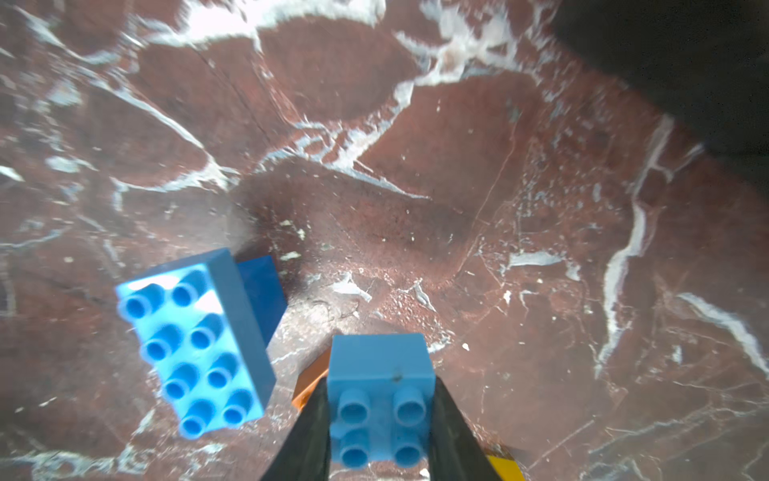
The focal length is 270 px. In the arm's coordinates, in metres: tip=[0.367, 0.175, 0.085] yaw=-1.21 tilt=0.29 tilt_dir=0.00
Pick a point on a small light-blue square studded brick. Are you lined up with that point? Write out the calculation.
Small light-blue square studded brick: pixel (381, 415)
Going straight down, the gripper lands at: (379, 390)
Gap right in the picture ~ -0.001 m
Gap up in the picture ~ 0.004 m
Picture right, in the arm's axes = (cos(yaw), sin(yaw)) = (cos(-1.21), sin(-1.21)) = (0.353, -0.936)
Picture up, in the arm's axes = (-sin(yaw), cos(yaw)) = (0.936, 0.353)
Move = gap right * picture right + gap up * picture up = -0.001 * (0.353, -0.936) + 0.004 * (0.936, 0.353) = (0.003, 0.002) m
Goal = tip + move = (0.367, 0.175) + (0.003, 0.002) = (0.370, 0.177) m
Distance to move = sqrt(0.003**2 + 0.002**2) = 0.004 m
Lined up (within 0.02 m)? 0.004 < 0.02, so yes
